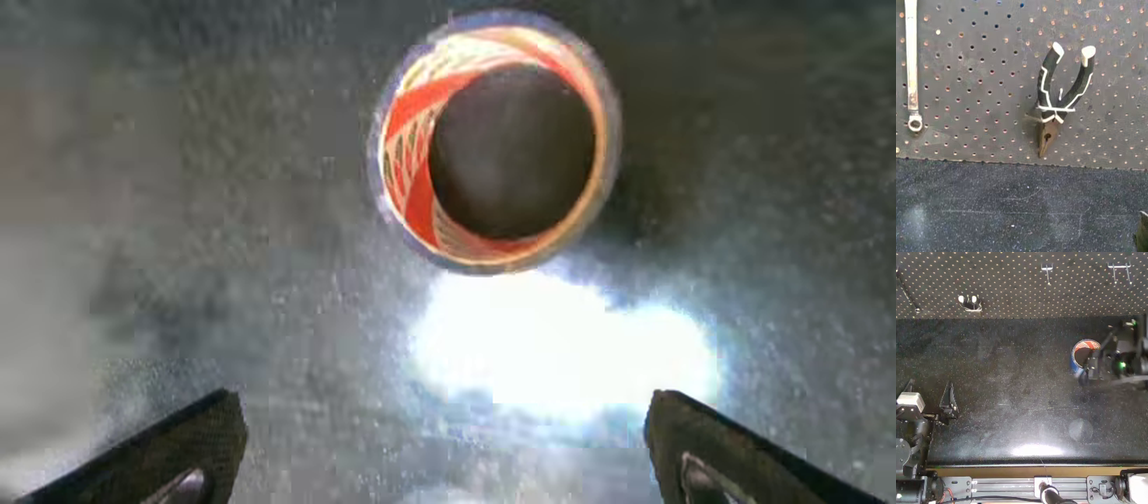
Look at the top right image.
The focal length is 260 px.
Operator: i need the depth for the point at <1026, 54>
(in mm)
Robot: Approx. 314 mm
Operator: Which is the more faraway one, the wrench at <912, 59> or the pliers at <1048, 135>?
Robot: The pliers
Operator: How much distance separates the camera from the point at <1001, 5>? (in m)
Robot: Approx. 0.286 m
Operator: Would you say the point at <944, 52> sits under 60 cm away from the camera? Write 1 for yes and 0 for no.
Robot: 1
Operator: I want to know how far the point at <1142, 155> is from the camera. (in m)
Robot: Approx. 0.412 m
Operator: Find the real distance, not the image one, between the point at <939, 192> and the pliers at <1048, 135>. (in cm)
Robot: Approx. 16.1 cm
